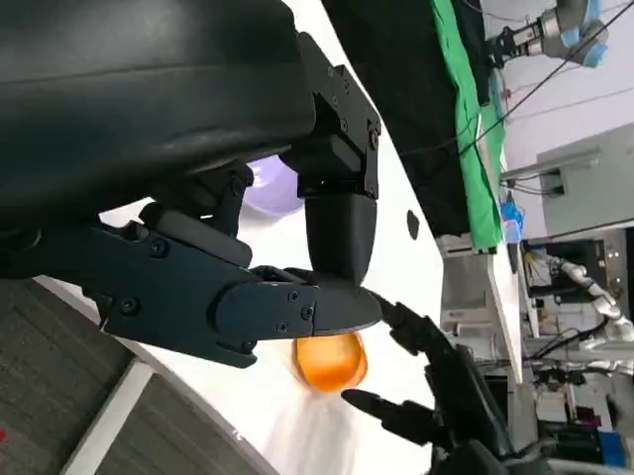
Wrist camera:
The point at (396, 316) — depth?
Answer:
31.1 cm, roughly.
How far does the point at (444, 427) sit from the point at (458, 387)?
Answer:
It comes to 3.7 cm.
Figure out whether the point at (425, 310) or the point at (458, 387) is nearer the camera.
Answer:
Pretty sure it's the point at (458, 387).
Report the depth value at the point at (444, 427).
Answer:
I'd estimate 28.7 cm.
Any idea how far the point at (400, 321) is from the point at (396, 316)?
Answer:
Somewhere around 0.5 cm.
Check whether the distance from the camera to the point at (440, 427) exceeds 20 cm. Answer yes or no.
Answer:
yes
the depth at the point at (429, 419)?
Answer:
30.2 cm or so.
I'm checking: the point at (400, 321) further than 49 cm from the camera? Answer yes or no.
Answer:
no
